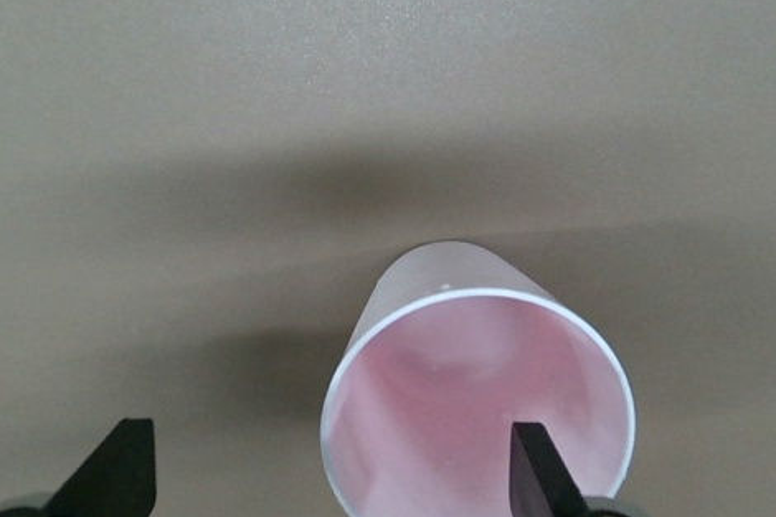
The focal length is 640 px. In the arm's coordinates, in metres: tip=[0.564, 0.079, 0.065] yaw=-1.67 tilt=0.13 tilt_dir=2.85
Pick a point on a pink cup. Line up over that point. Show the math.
Pink cup: at (463, 350)
Going straight down, the gripper lands at: (334, 439)
Gap right in the picture ≈ 0.041 m
Gap up in the picture ≈ -0.010 m (measured in the arm's xy plane; from this camera angle, the point appears above the landing spot)
Picture right, in the arm's axes = (cos(yaw), sin(yaw)) = (cos(-1.67), sin(-1.67)) = (-0.099, -0.995)
Picture up, in the arm's axes = (-sin(yaw), cos(yaw)) = (0.995, -0.099)
Move = gap right × picture right + gap up × picture up = 0.041 × (-0.099, -0.995) + (-0.010) × (0.995, -0.099) = (-0.014, -0.040) m
Target = tip + move = (0.564, 0.079) + (-0.014, -0.040) = (0.550, 0.039) m
Length of the move = √((-0.014)² + (-0.040)²) = 0.042 m
Lined up before the move (within 0.02 m)? 0.042 ≥ 0.02, so no
